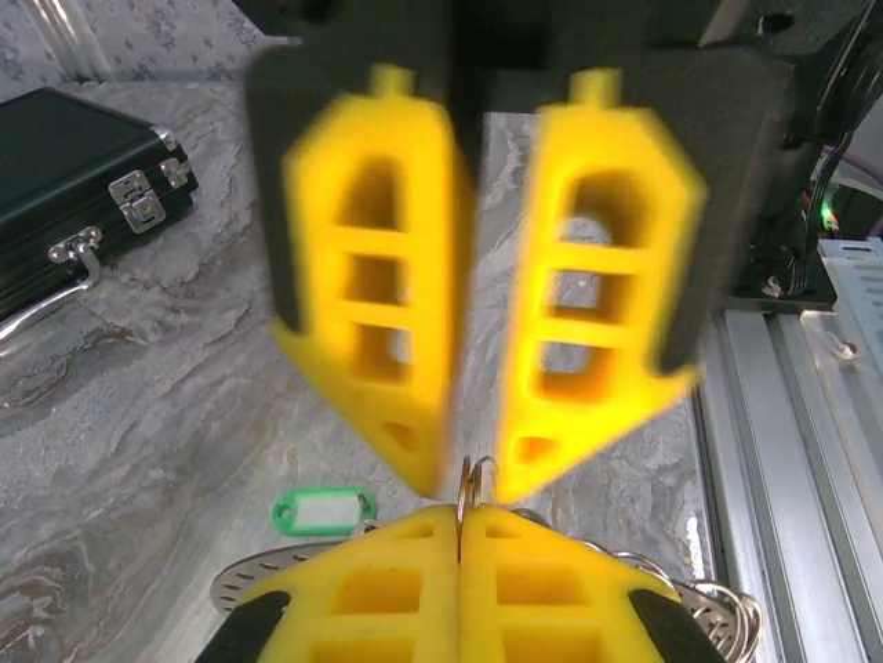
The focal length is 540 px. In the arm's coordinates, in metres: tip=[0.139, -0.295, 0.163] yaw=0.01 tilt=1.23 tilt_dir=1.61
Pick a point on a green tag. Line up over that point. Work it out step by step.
Green tag: pixel (308, 511)
Where the gripper would land: (455, 536)
Error right in the image ≈ -0.082 m
Error up in the image ≈ 0.078 m
Image right, in the arm's axes = (cos(yaw), sin(yaw)) = (cos(0.01), sin(0.01)) = (1.000, 0.010)
Image up, in the arm's axes = (-sin(yaw), cos(yaw)) = (-0.010, 1.000)
Move = error right × image right + error up × image up = -0.082 × (1.000, 0.010) + 0.078 × (-0.010, 1.000) = (-0.083, 0.077) m
Target = tip + move = (0.139, -0.295) + (-0.083, 0.077) = (0.056, -0.218) m
Distance to move = √((-0.083)² + 0.077²) = 0.113 m
Lined up before moving (within 0.02 m)? 0.113 ≥ 0.02, so no
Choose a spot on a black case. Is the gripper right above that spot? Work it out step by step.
Black case: pixel (84, 166)
Where the gripper would land: (455, 536)
Error right in the image ≈ -0.262 m
Error up in the image ≈ 0.296 m
Image right, in the arm's axes = (cos(yaw), sin(yaw)) = (cos(0.01), sin(0.01)) = (1.000, 0.010)
Image up, in the arm's axes = (-sin(yaw), cos(yaw)) = (-0.010, 1.000)
Move = error right × image right + error up × image up = -0.262 × (1.000, 0.010) + 0.296 × (-0.010, 1.000) = (-0.265, 0.293) m
Target = tip + move = (0.139, -0.295) + (-0.265, 0.293) = (-0.126, -0.002) m
Distance to move = √((-0.265)² + 0.293²) = 0.395 m
Lined up (within 0.02 m)? 0.395 ≥ 0.02, so no
